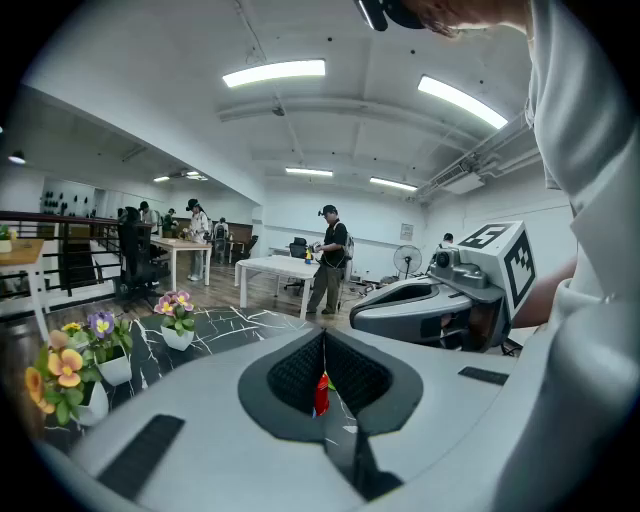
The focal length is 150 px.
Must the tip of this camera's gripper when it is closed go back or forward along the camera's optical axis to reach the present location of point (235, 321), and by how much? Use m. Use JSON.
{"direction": "forward", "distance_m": 0.376}

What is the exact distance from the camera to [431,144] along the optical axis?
2.147 meters

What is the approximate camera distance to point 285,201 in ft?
15.207

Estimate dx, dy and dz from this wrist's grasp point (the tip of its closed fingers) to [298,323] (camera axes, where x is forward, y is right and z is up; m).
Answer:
(0.463, -0.099, -0.224)

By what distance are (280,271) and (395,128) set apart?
306.2cm

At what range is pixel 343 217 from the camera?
457.2 centimetres

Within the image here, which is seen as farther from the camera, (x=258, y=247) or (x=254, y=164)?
(x=258, y=247)

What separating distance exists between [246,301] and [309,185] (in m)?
4.081

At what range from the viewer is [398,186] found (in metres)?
3.462

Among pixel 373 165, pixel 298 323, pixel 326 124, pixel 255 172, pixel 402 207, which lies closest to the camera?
pixel 298 323

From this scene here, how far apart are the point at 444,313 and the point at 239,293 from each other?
9.229ft

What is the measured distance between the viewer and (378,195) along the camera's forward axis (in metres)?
4.469

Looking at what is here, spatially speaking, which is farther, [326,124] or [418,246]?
[418,246]

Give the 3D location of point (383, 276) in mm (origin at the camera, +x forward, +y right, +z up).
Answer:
(4609, 1987, -700)

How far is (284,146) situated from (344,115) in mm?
1840

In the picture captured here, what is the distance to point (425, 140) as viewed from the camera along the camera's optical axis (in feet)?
6.936

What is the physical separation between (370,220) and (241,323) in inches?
182.16

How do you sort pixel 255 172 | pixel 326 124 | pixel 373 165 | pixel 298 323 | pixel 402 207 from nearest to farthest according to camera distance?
pixel 298 323 → pixel 326 124 → pixel 373 165 → pixel 255 172 → pixel 402 207

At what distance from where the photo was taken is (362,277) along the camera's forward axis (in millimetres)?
4673

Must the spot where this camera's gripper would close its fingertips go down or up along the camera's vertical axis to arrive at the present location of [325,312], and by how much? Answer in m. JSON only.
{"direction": "down", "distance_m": 0.871}

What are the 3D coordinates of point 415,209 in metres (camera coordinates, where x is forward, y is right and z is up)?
(4.434, 3.114, 1.495)

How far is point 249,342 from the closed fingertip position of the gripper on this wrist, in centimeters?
42.0

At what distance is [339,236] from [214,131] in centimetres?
309.5

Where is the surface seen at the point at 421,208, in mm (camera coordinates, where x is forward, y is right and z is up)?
(4416, 3349, 1545)

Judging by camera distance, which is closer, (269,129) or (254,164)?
(269,129)

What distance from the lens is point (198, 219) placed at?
93.28 inches

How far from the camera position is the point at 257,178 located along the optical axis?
4.076 meters
